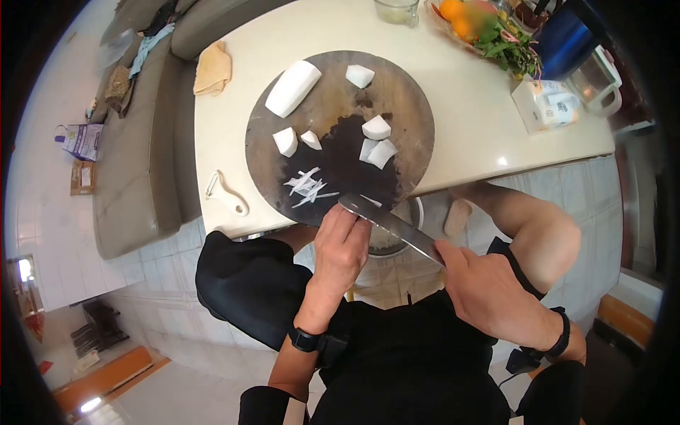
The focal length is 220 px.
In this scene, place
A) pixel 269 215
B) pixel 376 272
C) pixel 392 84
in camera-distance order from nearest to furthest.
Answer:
pixel 392 84 → pixel 269 215 → pixel 376 272

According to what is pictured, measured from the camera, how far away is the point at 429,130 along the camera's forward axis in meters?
0.282

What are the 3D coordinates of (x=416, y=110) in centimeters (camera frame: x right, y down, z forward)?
(11.8, -17.2, 28.3)

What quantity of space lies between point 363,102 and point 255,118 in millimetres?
188

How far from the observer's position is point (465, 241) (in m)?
0.750

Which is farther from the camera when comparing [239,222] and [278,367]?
[239,222]

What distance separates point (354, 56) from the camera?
29.1cm

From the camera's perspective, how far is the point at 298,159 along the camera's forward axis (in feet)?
1.062

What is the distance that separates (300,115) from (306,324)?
12.83 inches

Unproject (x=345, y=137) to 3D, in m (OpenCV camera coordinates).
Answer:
(0.010, -0.129, 0.307)

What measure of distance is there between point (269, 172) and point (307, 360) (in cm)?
30.9

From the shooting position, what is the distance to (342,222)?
26.6 cm

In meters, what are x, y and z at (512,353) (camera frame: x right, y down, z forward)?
(0.230, 0.172, 0.178)

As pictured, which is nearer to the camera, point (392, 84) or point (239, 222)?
point (392, 84)

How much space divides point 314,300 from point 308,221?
117mm

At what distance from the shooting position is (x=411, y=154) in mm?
290

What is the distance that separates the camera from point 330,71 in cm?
30.3

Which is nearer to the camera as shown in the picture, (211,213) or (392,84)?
(392,84)

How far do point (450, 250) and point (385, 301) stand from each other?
672 mm

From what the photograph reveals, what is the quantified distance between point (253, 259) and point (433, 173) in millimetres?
324

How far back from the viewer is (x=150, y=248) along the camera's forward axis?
3.771 ft

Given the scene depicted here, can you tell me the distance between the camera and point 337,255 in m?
0.257

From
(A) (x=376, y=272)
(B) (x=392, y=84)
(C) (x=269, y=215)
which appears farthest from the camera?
(A) (x=376, y=272)
